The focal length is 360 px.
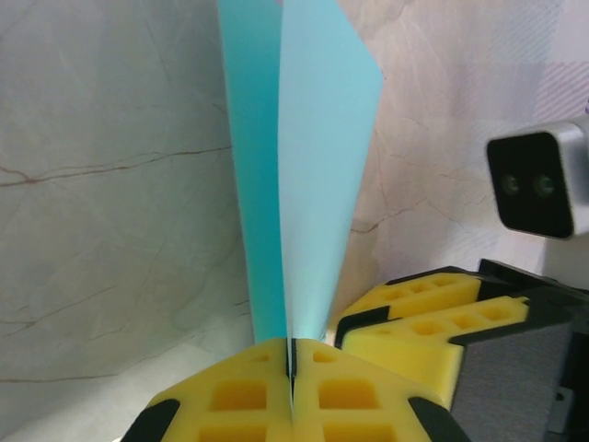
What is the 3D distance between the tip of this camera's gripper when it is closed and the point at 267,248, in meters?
0.032

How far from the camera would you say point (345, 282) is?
15.3cm

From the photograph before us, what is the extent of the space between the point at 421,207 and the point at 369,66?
0.088m

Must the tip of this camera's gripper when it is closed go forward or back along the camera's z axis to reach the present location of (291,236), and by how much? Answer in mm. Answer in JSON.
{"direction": "forward", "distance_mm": 19}

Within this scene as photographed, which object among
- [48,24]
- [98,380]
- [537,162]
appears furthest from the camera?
[537,162]

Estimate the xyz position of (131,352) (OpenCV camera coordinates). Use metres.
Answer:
(-0.040, 0.033, 0.090)

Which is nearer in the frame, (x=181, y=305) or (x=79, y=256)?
(x=79, y=256)

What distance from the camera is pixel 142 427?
55 millimetres

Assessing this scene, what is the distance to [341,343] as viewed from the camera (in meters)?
0.134

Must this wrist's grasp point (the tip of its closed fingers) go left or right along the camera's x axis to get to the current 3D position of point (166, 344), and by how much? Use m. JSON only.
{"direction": "left", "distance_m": 0.034}

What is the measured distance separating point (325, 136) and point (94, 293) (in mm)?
77

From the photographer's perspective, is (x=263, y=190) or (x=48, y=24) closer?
(x=48, y=24)

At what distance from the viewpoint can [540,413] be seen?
11.2 cm

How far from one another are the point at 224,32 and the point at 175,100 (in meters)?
0.020

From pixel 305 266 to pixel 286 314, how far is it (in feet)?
0.054

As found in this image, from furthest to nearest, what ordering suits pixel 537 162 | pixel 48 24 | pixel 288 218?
pixel 537 162 → pixel 288 218 → pixel 48 24

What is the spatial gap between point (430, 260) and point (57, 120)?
19.9 centimetres

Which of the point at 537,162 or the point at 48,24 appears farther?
the point at 537,162

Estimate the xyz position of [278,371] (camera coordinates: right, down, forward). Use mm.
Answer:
(-2, 30, 72)

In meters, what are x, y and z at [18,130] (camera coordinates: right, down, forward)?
(-0.048, -0.016, 0.063)

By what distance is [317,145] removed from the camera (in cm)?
11.1

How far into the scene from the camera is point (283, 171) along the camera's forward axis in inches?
4.12

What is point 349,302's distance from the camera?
0.525 ft

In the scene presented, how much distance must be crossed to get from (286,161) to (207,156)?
2.4cm

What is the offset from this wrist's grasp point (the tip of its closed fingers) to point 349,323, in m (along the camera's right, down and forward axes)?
(0.022, 0.004, 0.046)

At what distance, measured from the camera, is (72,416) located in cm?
8.3

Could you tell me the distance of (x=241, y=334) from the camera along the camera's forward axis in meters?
0.116
